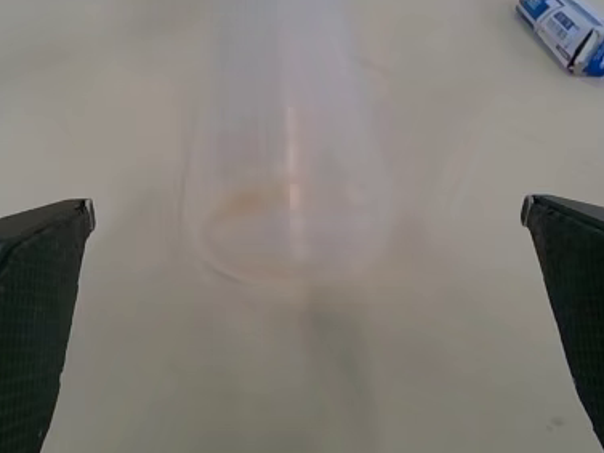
Checking pixel 356,415 against pixel 559,256, the one with less depth is pixel 559,256.
In this image, the depth of pixel 569,280 is roughly 9.0 cm.
In this image, the depth of pixel 393,253 is roughly 25.2 cm.
Of pixel 23,418 and pixel 218,285, the one with the larger depth is pixel 218,285.
Measured from the camera, pixel 31,400 is 7.4 cm away.
The distance from pixel 218,285 to pixel 23,418 is 15.9 cm.
The segment joining pixel 31,400 and pixel 569,280 has a length of 7.2 cm.
